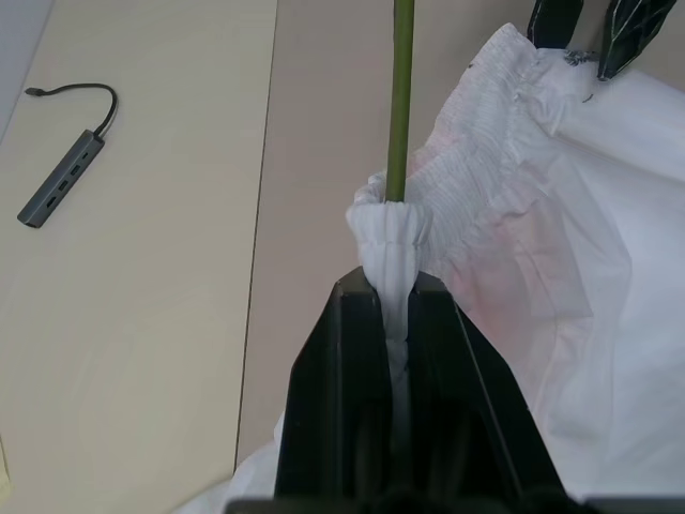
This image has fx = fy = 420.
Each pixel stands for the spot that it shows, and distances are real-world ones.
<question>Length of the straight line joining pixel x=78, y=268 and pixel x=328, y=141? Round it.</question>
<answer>10 inches.</answer>
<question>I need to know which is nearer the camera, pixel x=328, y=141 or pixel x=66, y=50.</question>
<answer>Pixel x=328, y=141.</answer>
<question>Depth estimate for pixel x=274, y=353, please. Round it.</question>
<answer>11 inches.</answer>
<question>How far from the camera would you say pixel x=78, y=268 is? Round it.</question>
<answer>15 inches.</answer>
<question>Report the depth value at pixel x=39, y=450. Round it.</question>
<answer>13 inches.</answer>
